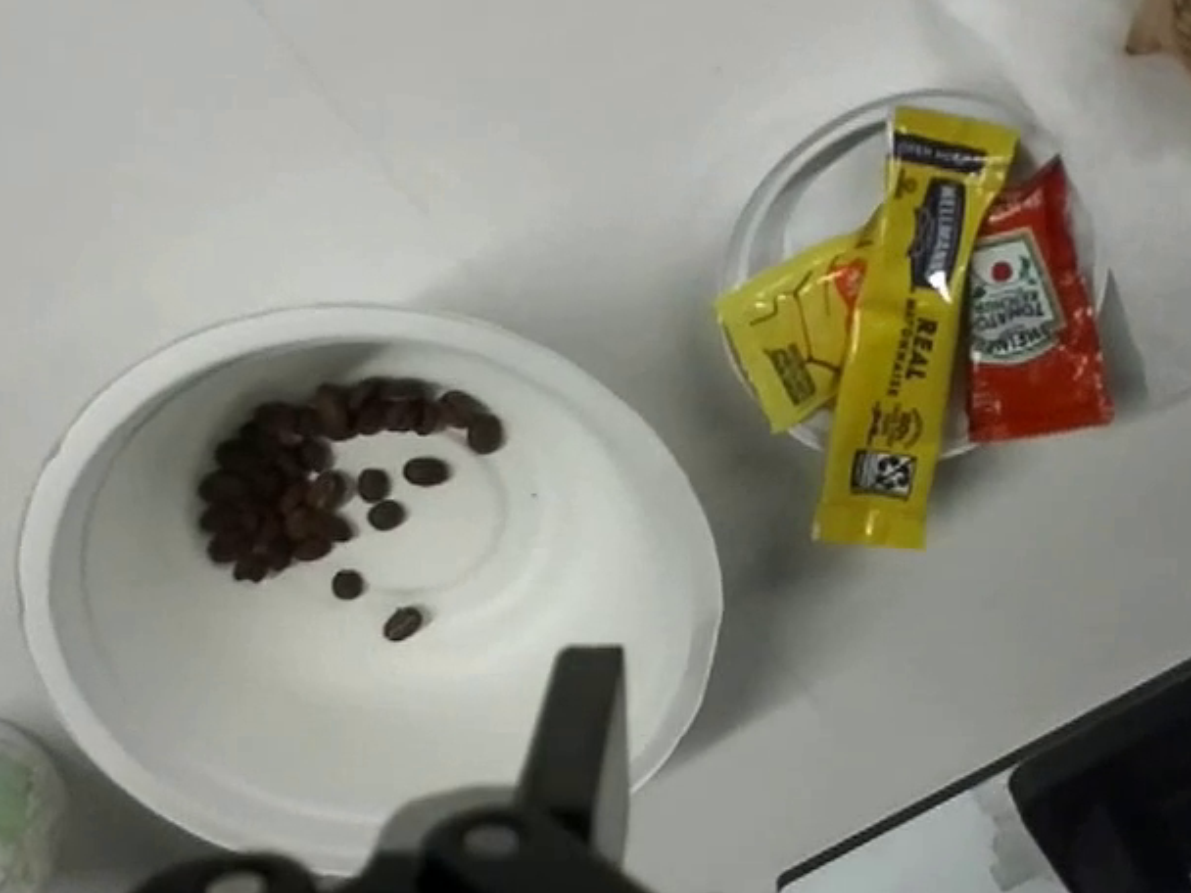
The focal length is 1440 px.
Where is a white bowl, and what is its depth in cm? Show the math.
Position in the image: (269, 707)
Opposite edges: (39, 673), (683, 476)
Size in pixels = √((683 - 39)² + (673 - 476)²) = 673 px
Actual size ≈ 15.2 cm
Depth = focal length × actual size / size in pixels = 1440 × 15.2 / 673 = 32.5 cm
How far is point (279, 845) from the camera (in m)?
0.363
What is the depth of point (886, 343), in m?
0.339
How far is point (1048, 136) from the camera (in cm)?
33.1
